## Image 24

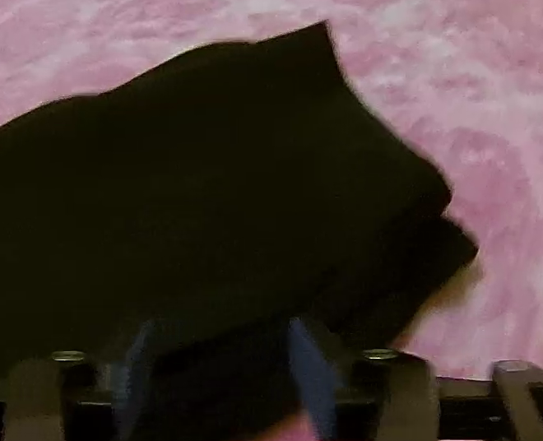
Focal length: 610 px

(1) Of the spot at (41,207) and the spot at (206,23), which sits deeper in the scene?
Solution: spot at (206,23)
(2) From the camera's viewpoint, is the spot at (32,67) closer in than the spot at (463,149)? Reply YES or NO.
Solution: NO
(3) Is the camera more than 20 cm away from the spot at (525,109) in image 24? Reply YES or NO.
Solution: YES
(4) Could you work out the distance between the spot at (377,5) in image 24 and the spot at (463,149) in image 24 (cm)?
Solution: 18.1
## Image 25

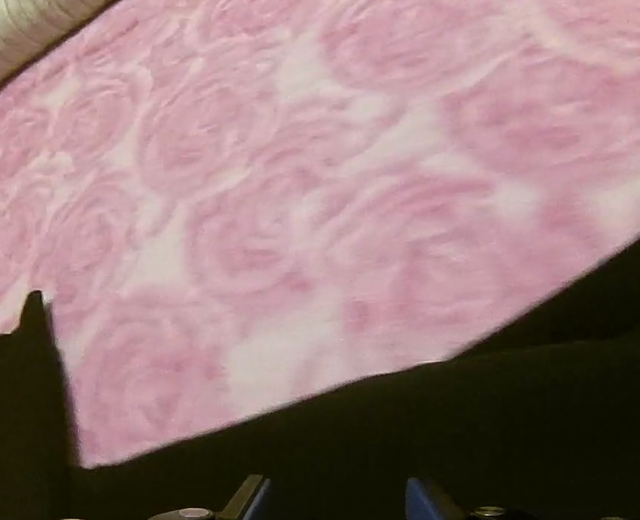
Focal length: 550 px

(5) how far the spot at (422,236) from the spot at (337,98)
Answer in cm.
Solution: 11.4
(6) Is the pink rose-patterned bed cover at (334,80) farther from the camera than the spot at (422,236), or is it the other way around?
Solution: pink rose-patterned bed cover at (334,80)
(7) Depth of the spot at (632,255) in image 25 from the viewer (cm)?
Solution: 18.1
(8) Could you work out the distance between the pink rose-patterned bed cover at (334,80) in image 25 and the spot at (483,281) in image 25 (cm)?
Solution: 16.2
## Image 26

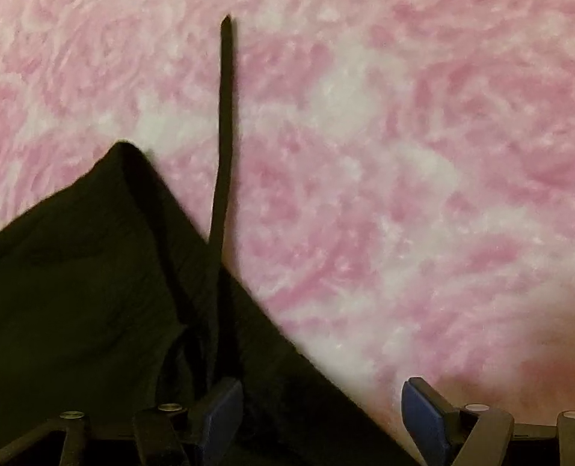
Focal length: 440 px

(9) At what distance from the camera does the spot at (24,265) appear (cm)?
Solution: 25.2
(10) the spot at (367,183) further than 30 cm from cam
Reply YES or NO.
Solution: NO
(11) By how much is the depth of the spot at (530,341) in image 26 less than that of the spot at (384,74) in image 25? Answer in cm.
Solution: 13.5
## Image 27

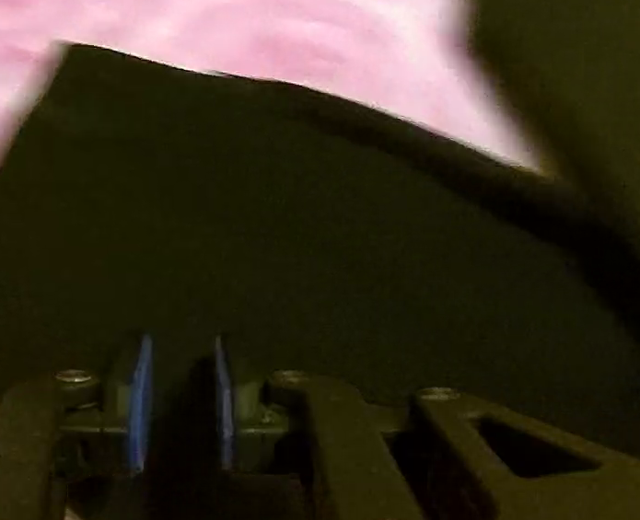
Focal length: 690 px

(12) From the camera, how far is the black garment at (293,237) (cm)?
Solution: 19.1
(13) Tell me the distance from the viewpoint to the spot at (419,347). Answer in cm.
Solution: 18.8
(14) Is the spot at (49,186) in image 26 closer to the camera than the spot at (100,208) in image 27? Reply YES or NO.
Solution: NO
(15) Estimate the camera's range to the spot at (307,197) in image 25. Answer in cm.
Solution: 27.1
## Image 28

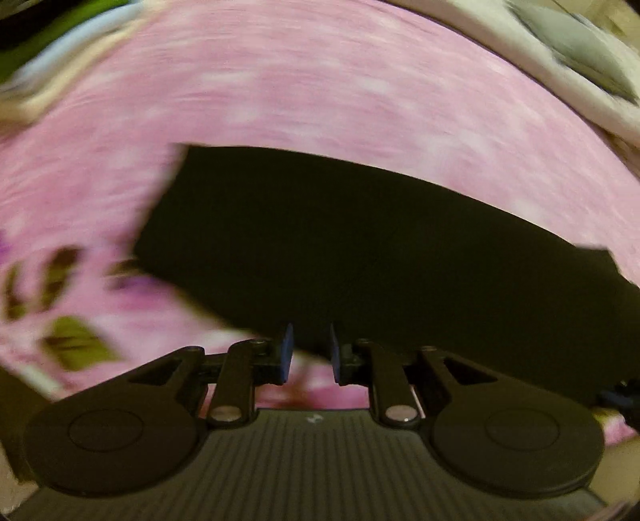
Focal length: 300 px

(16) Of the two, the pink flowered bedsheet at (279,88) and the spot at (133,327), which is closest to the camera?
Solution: spot at (133,327)
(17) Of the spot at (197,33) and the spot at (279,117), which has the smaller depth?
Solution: spot at (279,117)
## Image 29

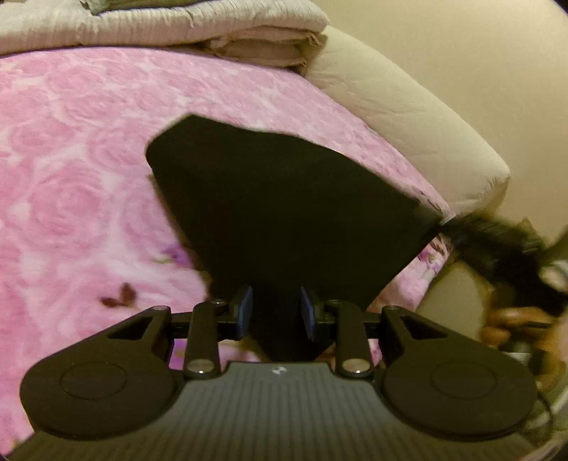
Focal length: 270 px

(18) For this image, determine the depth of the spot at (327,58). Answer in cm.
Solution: 81.4
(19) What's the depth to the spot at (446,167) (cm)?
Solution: 69.1
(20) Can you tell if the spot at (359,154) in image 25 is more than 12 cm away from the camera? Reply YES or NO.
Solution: YES
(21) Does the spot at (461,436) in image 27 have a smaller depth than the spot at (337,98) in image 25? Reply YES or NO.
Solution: YES
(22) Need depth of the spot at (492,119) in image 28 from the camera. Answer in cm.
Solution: 37.4
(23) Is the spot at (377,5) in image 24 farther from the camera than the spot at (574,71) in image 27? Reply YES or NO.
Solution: YES
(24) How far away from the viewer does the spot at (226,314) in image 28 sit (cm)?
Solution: 20.3
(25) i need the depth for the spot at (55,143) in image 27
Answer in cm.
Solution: 18.8
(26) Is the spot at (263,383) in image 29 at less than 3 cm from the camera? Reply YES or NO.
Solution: NO
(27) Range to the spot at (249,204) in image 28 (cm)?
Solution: 23.6
